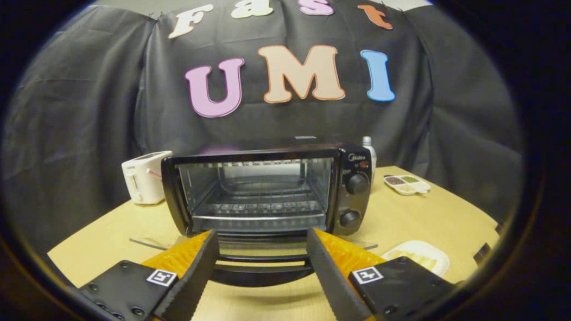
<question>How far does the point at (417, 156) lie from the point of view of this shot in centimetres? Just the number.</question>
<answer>85.3</answer>
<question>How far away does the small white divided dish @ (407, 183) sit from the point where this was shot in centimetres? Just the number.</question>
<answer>55.0</answer>
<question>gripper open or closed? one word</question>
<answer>Open</answer>
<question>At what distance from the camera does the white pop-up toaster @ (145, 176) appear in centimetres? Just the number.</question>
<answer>42.2</answer>
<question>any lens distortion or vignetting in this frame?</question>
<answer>Yes, it's a wide fisheye-style view with dark, rounded edges.</answer>
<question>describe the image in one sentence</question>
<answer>A gripper with two fingers faces a black Midea toaster oven on a light wood table, with a white appliance to the left, dishes to the right, and colorful letters on a dark curtain behind.</answer>
